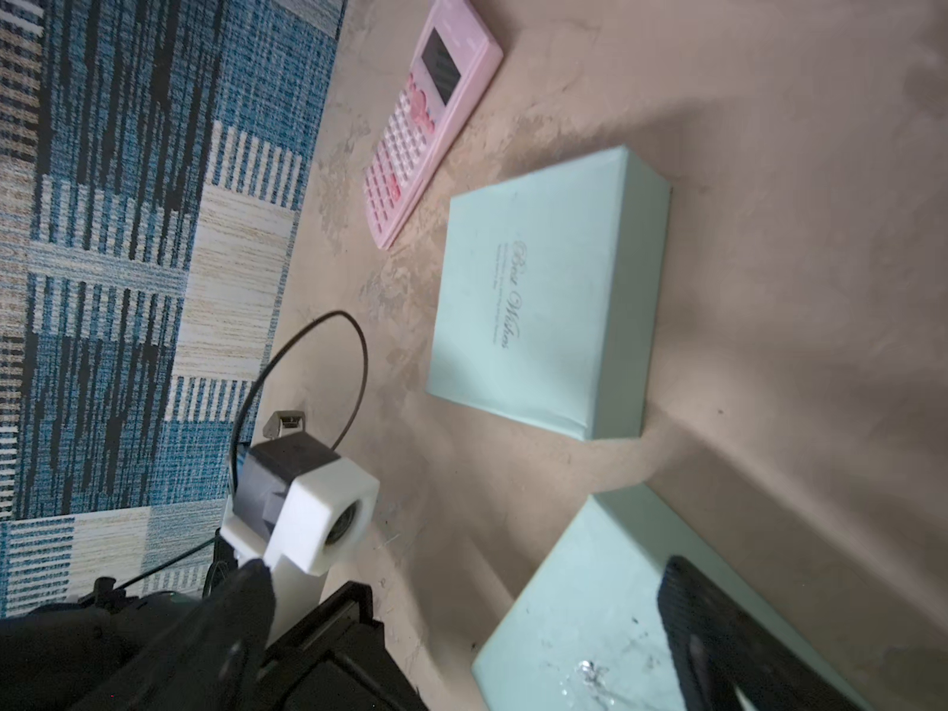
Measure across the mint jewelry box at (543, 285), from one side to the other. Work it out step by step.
True span ≈ 9.5 cm
Edges: (442, 272), (657, 300)
Span in pixels = √((657 − 442)² + (300 − 272)²) = 217 px
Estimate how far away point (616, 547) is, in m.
0.120
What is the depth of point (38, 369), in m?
0.479
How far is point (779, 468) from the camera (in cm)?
12.1
